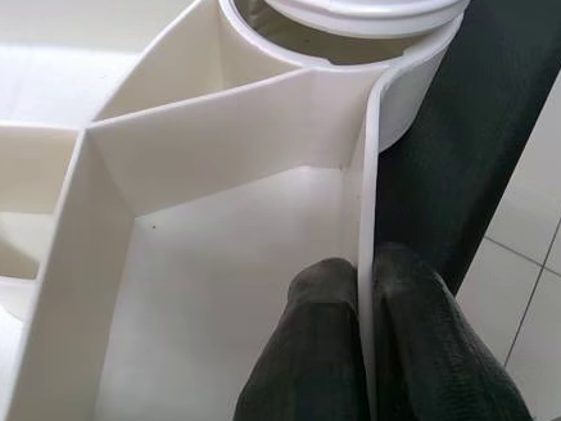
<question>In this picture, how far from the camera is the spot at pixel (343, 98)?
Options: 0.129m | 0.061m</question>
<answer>0.129m</answer>
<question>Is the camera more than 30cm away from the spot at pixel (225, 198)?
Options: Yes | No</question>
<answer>No</answer>
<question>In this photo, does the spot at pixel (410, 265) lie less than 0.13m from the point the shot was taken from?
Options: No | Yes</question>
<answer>Yes</answer>
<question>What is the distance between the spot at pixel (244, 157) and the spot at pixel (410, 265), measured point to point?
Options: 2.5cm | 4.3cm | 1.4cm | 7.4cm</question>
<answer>7.4cm</answer>
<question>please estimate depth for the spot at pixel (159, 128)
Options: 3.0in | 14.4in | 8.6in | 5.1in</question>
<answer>5.1in</answer>
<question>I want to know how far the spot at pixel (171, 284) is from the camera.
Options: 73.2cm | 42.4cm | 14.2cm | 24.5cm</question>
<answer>14.2cm</answer>
